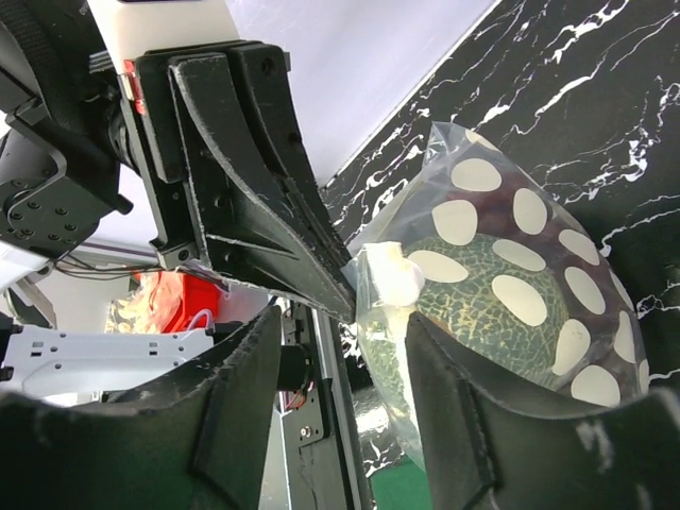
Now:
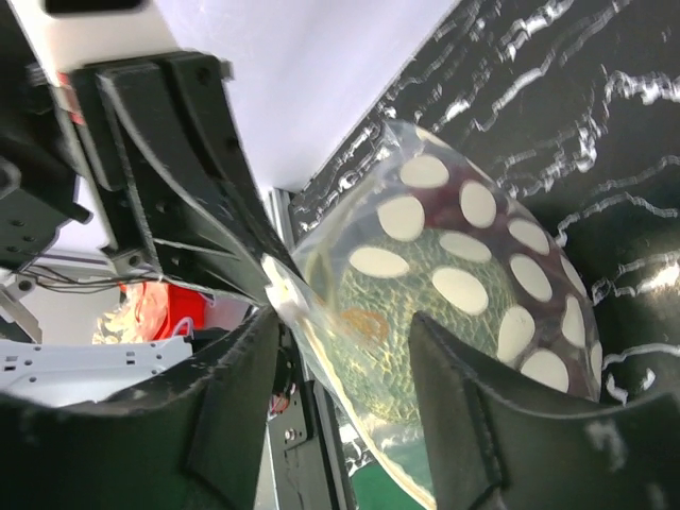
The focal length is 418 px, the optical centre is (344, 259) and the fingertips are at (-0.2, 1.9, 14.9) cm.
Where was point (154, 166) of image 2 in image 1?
[218, 159]
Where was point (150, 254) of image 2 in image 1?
[200, 249]
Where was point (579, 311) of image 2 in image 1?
[630, 327]
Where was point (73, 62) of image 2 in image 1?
[139, 49]
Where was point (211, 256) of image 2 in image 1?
[265, 253]
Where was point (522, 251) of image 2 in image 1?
[573, 262]
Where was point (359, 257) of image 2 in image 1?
[415, 260]
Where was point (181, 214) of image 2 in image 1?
[234, 208]
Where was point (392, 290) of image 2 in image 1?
[446, 295]
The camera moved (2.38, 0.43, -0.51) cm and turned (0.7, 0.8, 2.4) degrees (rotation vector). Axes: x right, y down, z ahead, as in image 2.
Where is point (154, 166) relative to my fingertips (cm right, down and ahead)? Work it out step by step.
Match in image 1: (218, 159)
Lens distortion: small
Corrected for the turn = (218, 159) rotated by (-0.7, -0.8, -2.4) degrees = (208, 169)
Parallax in x = 208 − 154 = 54 px
Pixels from centre = 208 − 344 = -136 px
Depth = (focal length × move right − pixels from centre × move ahead) / parallax = (418 × 2.38 − (-136) × (-0.51)) / 54 = (994.84 − 69.36) / 54 = 925.48 / 54 = 17.1 cm
Right of the camera = (x − centre x) × depth / focal length = (154 − 344) × 17.1 / 418 = -7.8 cm
Down from the camera = (y − centre y) × depth / focal length = (166 − 259) × 17.1 / 418 = -3.8 cm
From the fingertips = (right, down, depth) − fingertips = (-7.8, -3.8, 17.1) − (-0.2, 1.9, 14.9) = (-7.6, -5.7, 2.2) cm
If I closed now, would that point be between the fingertips? no
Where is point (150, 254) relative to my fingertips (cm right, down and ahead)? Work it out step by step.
Match in image 1: (200, 249)
Lens distortion: small
Corrected for the turn = (200, 249) rotated by (-0.7, -0.8, -2.4) degrees = (193, 260)
Parallax in x = 193 − 150 = 43 px
Pixels from centre = 193 − 344 = -151 px
Depth = (focal length × move right − pixels from centre × move ahead) / parallax = (418 × 2.38 − (-151) × (-0.51)) / 43 = (994.84 − 77.01) / 43 = 917.83 / 43 = 21.3 cm
Right of the camera = (x − centre x) × depth / focal length = (150 − 344) × 21.3 / 418 = -9.9 cm
Down from the camera = (y − centre y) × depth / focal length = (254 − 259) × 21.3 / 418 = -0.3 cm
From the fingertips = (right, down, depth) − fingertips = (-9.9, -0.3, 21.3) − (-0.2, 1.9, 14.9) = (-9.7, -2.2, 6.4) cm
If I closed now, would that point be between the fingertips? no
